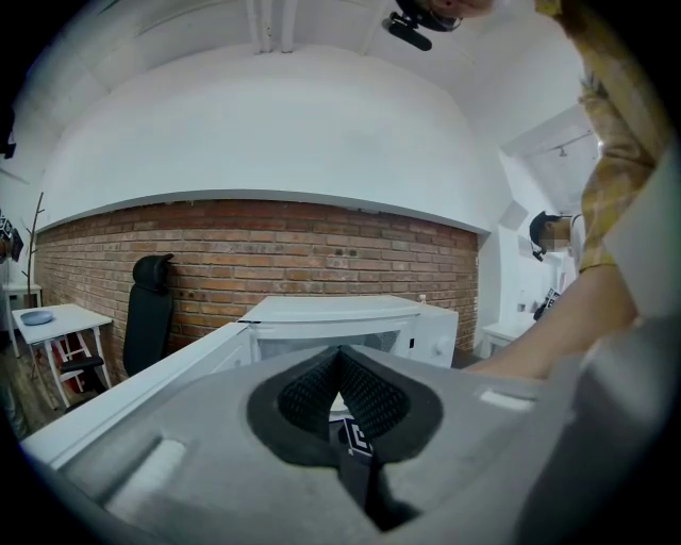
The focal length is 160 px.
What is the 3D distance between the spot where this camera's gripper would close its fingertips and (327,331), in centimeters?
17.8

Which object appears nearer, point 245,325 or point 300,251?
point 245,325

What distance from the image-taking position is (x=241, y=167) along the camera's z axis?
562 millimetres

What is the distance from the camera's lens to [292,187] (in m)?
0.62

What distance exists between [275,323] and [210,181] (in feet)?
2.35

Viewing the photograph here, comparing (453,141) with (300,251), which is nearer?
(300,251)

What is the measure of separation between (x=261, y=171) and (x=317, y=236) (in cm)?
39.3

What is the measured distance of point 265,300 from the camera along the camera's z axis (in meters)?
0.43

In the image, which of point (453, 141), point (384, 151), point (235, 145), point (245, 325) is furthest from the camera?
point (453, 141)

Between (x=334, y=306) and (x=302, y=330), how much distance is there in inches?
5.39

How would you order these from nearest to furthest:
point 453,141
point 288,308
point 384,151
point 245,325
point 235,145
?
point 245,325, point 288,308, point 235,145, point 384,151, point 453,141

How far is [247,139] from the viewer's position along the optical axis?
1.852 feet

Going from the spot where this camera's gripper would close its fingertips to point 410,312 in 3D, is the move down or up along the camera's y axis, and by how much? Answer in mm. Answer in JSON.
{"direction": "down", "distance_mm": 37}

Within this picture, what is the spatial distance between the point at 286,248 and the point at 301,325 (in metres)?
0.55

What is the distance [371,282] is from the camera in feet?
2.74

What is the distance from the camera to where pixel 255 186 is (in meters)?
0.58

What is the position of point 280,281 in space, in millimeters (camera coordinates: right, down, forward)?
(-284, 51, 727)

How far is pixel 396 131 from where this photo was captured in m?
0.75

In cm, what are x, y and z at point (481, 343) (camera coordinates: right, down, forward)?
(112.1, 58.0, 97.3)

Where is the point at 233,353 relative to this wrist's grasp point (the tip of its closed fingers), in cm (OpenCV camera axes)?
(-15.0, 5.7, 6.6)

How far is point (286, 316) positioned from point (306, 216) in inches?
23.78

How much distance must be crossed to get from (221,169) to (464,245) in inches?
61.11

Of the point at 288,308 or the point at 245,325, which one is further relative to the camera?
the point at 288,308

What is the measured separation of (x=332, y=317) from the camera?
288 millimetres

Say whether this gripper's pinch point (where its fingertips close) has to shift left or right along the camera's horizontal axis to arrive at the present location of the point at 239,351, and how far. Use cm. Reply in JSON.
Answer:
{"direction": "left", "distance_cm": 15.3}

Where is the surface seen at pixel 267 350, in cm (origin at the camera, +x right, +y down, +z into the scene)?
(-13.8, 15.2, 27.0)

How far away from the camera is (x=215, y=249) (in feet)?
2.15
